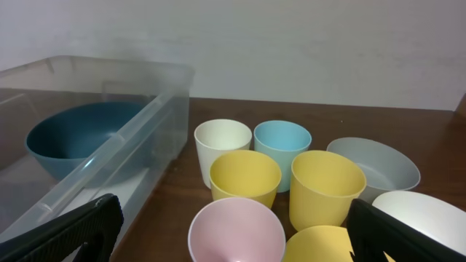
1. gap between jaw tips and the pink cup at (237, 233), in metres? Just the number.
0.151
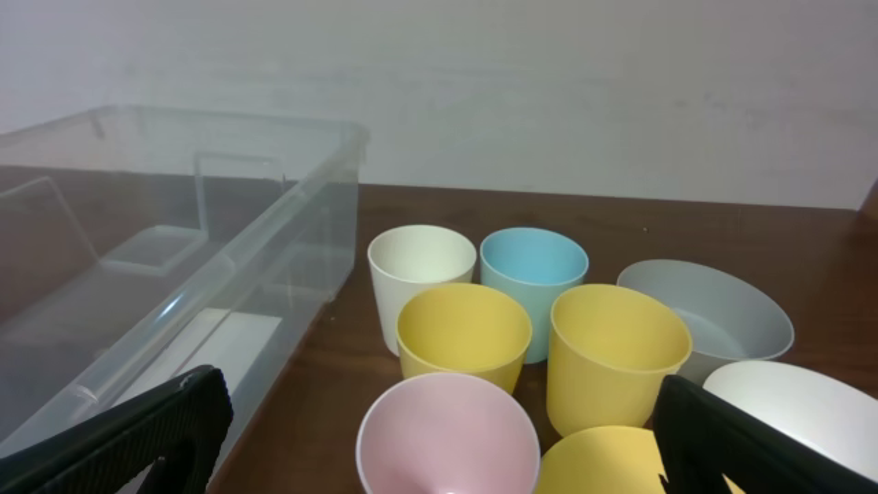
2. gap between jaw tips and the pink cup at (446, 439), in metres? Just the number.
0.150
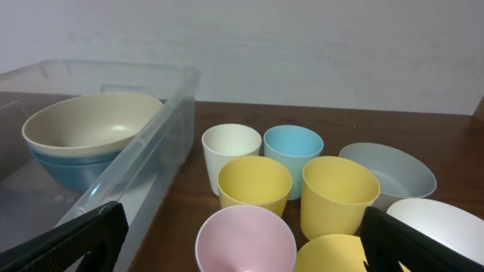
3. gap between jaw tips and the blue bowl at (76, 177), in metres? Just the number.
0.262
